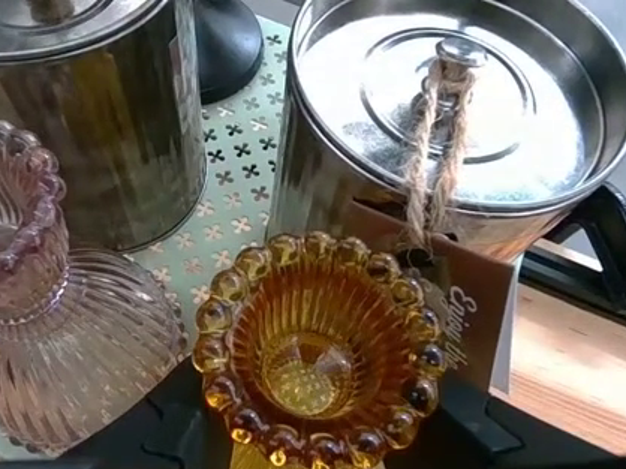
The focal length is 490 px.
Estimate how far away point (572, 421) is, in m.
0.30
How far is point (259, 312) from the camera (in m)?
0.09
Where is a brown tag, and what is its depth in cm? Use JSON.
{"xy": [470, 279], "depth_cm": 10.4}
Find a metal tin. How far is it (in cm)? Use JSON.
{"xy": [75, 68], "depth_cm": 10.5}
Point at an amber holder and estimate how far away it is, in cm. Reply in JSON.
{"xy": [318, 357], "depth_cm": 9.4}
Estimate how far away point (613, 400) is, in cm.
30.9
